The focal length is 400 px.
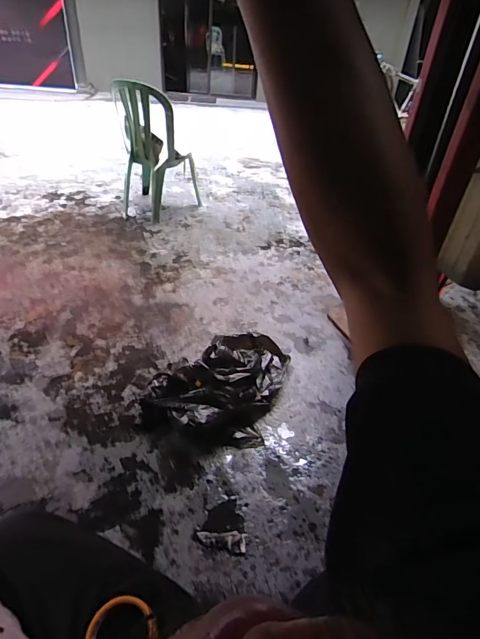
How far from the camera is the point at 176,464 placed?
127.2 cm

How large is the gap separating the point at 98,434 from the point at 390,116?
4.384 feet

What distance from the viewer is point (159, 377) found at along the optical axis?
1.398m

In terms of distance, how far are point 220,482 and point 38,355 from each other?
910mm

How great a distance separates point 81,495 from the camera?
1178 millimetres

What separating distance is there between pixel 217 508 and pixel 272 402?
441 mm

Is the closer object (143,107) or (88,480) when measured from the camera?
(88,480)

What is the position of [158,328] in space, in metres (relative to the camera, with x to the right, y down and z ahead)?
(-0.362, 0.040, 1.759)

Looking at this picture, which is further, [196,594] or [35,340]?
[35,340]

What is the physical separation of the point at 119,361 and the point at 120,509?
60.8 centimetres

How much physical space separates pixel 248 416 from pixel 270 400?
0.116 metres

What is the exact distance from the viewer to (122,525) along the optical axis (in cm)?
111.6

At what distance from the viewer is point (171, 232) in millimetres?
2464

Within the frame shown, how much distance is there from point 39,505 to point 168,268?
1303 mm

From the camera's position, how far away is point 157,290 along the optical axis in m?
1.981

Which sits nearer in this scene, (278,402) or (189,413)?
(189,413)

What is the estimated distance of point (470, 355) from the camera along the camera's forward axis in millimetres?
1711

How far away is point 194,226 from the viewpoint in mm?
2539

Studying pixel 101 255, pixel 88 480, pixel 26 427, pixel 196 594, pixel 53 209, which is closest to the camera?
pixel 196 594

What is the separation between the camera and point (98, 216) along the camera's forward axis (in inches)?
99.95

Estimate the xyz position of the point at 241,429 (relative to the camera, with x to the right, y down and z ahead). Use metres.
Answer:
(0.005, 0.381, 1.379)

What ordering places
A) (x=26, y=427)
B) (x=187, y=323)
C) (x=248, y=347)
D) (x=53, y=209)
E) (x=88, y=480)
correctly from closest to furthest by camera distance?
(x=88, y=480)
(x=26, y=427)
(x=248, y=347)
(x=187, y=323)
(x=53, y=209)

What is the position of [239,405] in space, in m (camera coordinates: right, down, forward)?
(-0.003, 0.301, 1.391)
